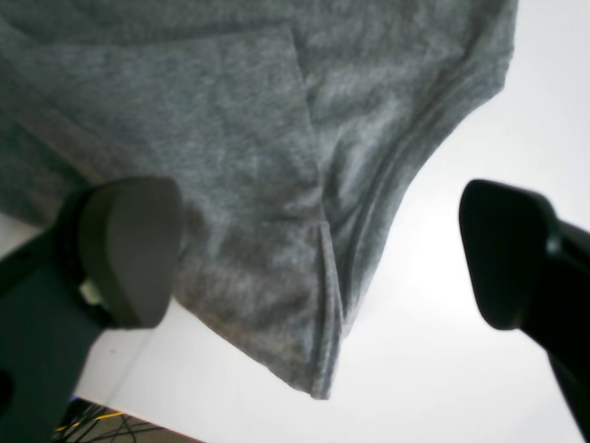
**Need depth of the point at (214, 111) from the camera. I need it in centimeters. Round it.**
20 cm.

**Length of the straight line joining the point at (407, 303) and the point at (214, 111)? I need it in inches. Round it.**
6 in.

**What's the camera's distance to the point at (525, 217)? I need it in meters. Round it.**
0.07 m.

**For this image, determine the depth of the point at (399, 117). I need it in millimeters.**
194 mm.

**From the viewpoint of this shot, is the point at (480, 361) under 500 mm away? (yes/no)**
Yes.

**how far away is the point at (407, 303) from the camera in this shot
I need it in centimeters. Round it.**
21 cm.

